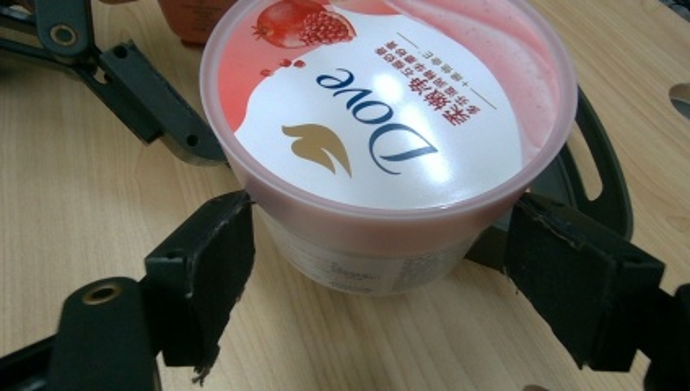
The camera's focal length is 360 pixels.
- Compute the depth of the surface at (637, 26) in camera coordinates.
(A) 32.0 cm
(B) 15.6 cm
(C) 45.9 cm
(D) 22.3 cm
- A
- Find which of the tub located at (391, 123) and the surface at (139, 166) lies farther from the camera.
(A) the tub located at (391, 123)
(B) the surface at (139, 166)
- B
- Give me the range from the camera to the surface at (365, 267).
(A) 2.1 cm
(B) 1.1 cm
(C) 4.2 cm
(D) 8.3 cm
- D
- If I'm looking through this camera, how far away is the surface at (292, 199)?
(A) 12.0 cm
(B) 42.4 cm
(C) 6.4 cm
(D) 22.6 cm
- C
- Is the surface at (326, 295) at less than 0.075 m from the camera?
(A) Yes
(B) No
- B
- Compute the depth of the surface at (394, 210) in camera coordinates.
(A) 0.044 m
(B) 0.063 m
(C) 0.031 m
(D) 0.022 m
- B
